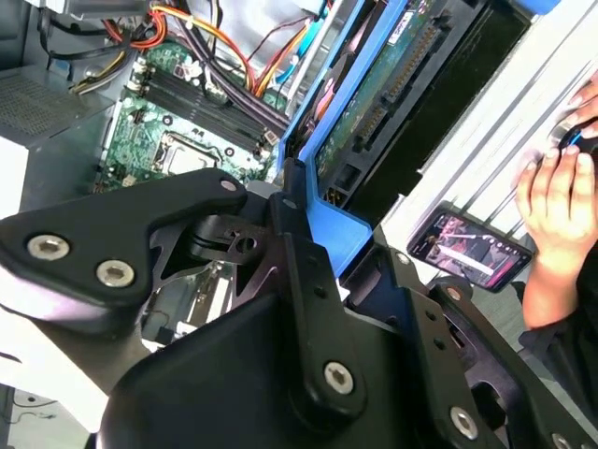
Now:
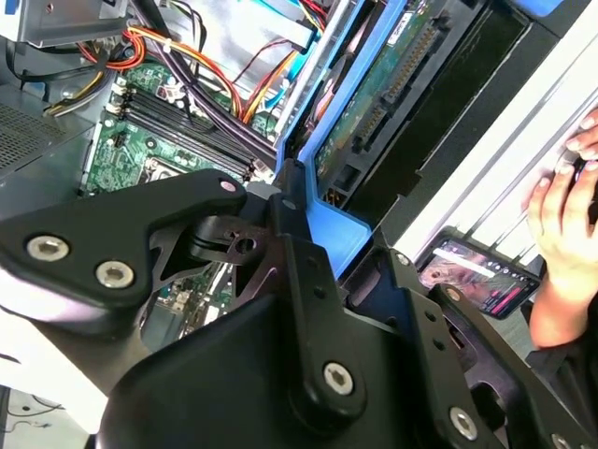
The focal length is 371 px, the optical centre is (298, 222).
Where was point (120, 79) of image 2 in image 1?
[140, 58]
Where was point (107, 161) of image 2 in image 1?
[126, 137]
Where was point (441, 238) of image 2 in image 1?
[438, 212]
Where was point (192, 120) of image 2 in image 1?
[207, 96]
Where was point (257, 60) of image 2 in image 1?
[268, 41]
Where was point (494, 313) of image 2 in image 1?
[489, 287]
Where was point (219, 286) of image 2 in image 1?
hidden
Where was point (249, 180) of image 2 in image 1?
[259, 154]
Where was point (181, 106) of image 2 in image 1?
[197, 84]
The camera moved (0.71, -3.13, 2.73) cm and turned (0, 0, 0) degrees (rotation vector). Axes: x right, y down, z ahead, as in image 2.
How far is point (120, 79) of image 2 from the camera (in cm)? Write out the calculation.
Same point in image 1: (140, 58)
Lens distortion: small
Corrected for the turn = (140, 58) rotated by (0, 0, 0) degrees = (140, 58)
Parallax in y = 58 - 79 = -21 px
Pixels from centre = 58 - 222 = -164 px
Depth = (focal length * move down - pixels from centre * move ahead) / parallax = (371 * (-3.13) - (-164) * 2.73) / (-21) = (-1161.23 - (-447.72)) / (-21) = -713.51 / (-21) = 34.0 cm
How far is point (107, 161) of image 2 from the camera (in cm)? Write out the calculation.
Same point in image 1: (126, 137)
Lens distortion: small
Corrected for the turn = (126, 137) rotated by (0, 0, 0) degrees = (126, 137)
Parallax in y = 137 - 161 = -24 px
Pixels from centre = 137 - 222 = -85 px
Depth = (focal length * move down - pixels from centre * move ahead) / parallax = (371 * (-3.13) - (-85) * 2.73) / (-24) = (-1161.23 - (-232.05)) / (-24) = -929.18 / (-24) = 38.7 cm
